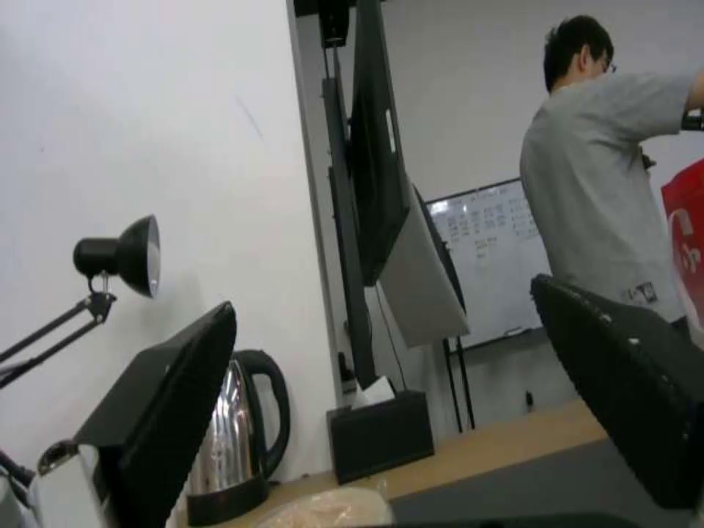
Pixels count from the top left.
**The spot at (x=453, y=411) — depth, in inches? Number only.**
119.4

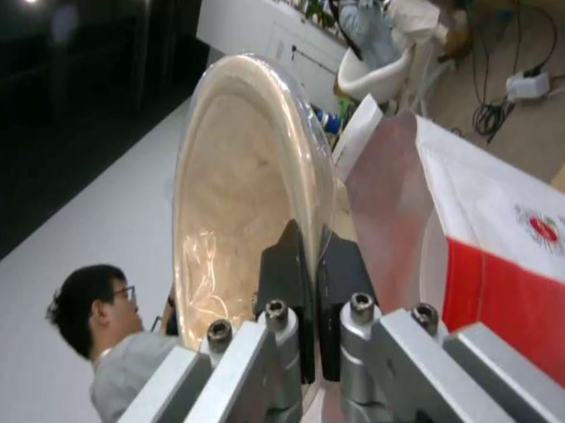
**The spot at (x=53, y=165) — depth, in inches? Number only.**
146.4

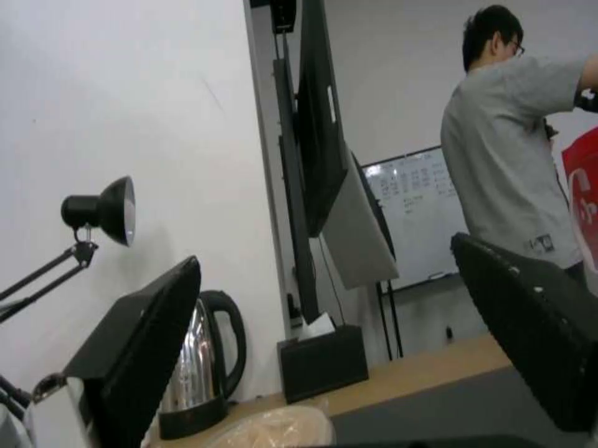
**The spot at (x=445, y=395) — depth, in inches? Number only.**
20.9

